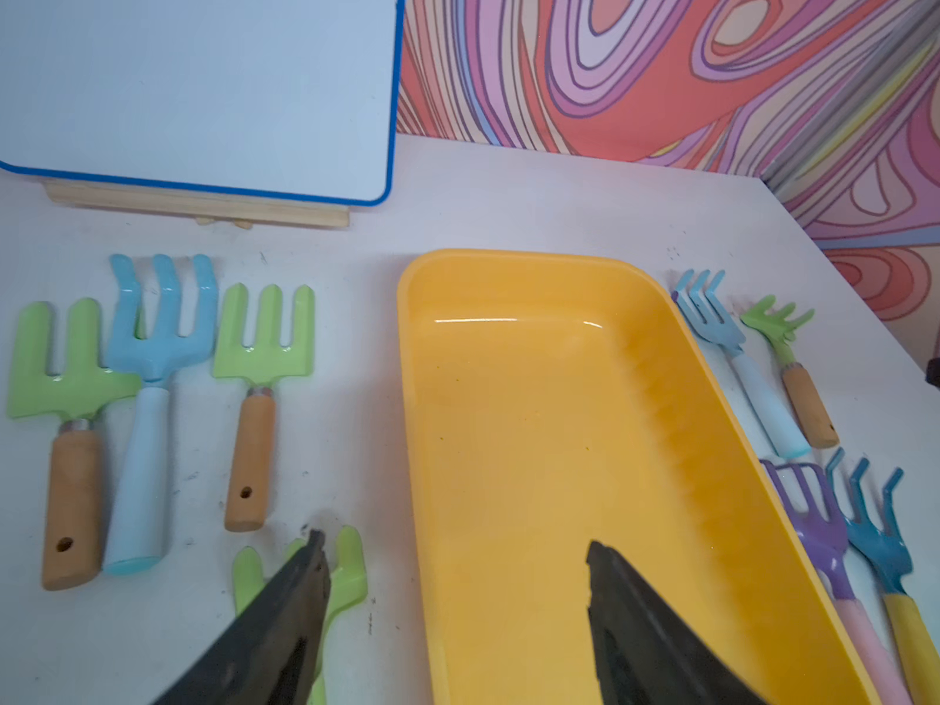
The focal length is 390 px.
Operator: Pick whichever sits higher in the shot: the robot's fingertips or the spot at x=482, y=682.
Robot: In the shot, the robot's fingertips appear higher than the spot at x=482, y=682.
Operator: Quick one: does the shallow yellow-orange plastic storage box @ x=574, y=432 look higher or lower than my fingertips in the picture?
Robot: In the picture, the shallow yellow-orange plastic storage box @ x=574, y=432 appears higher than the fingertips.
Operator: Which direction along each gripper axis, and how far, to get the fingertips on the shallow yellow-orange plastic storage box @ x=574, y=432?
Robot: Move 10.5 cm right, 12.6 cm down and 20.9 cm forward.
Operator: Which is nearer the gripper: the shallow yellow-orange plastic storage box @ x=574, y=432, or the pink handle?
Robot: It would be the shallow yellow-orange plastic storage box.
